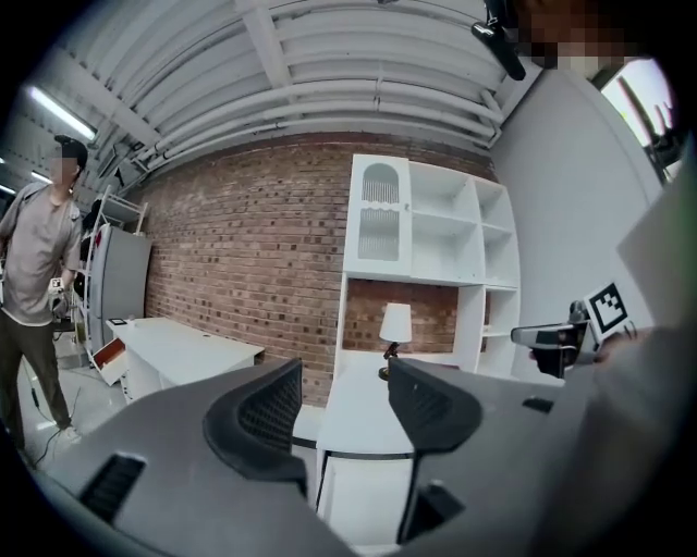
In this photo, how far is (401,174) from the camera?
0.749 m

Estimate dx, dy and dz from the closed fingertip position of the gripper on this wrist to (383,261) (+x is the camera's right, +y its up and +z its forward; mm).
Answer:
(151, 119, 594)

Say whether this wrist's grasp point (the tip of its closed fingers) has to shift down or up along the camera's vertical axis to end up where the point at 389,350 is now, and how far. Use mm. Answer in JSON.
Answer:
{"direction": "down", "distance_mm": 312}

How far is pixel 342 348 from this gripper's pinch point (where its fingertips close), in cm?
89.7

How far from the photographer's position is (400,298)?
1005 mm

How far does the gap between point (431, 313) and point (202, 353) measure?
142.5 cm

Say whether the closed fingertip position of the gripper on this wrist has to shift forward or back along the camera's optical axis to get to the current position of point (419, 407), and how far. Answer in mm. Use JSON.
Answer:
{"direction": "back", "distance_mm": 45}

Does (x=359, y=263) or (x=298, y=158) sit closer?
(x=359, y=263)

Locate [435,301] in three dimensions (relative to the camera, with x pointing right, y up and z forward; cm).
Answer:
(57.1, -16.4, 99.2)

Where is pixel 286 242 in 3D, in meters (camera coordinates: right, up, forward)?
(-0.413, 0.239, 1.081)

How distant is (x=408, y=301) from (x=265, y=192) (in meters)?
1.334

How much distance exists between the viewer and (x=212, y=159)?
1.241 metres

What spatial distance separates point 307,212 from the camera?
1097 millimetres

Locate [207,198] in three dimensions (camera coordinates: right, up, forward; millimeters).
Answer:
(-1302, 731, 1177)

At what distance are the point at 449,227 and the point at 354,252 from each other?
596 mm

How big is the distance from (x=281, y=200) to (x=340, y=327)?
3.304 ft

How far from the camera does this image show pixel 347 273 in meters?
0.757

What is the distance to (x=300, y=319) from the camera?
1.025 m

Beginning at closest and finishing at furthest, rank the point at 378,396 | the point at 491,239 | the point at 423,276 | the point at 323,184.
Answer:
1. the point at 378,396
2. the point at 423,276
3. the point at 491,239
4. the point at 323,184

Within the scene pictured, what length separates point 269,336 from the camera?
1.022 m

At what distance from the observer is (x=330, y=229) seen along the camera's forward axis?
3.529ft

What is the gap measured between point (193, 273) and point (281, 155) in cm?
127.2

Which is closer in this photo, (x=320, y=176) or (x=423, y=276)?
(x=423, y=276)

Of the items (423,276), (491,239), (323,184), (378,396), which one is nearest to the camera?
(378,396)

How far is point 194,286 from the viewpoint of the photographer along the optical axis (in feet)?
3.585

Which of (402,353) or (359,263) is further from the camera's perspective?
(402,353)

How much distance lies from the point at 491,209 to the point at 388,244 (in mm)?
897
